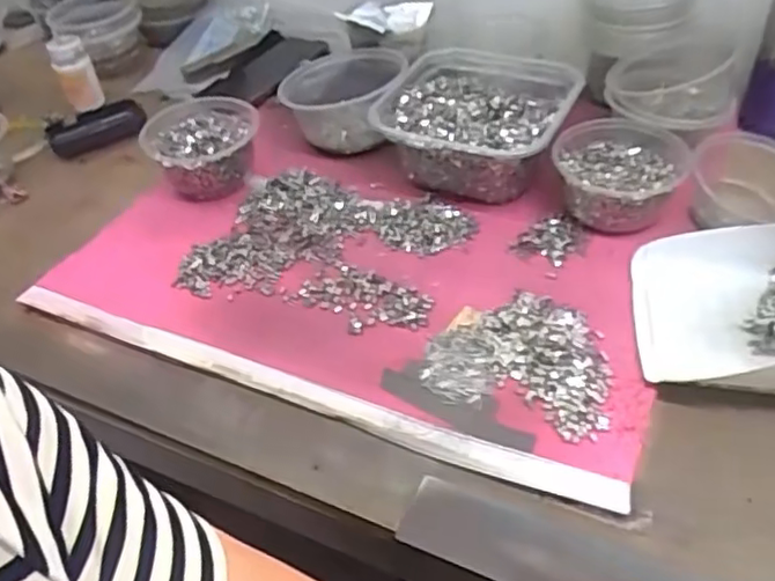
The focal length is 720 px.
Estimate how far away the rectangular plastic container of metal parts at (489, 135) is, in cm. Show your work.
Edges: (368, 112), (570, 112)
True span ≈ 19.8 cm
Span in pixels = 570 − 368 = 202 px
Distance = focal length × true span ÷ span in pixels = 720 × 19.8 ÷ 202 = 70.6 cm
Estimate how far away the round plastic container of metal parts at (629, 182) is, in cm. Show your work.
Edges: (551, 159), (691, 159)
True span ≈ 12.6 cm
Span in pixels = 691 − 551 = 140 px
Distance = focal length × true span ÷ span in pixels = 720 × 12.6 ÷ 140 = 64.8 cm
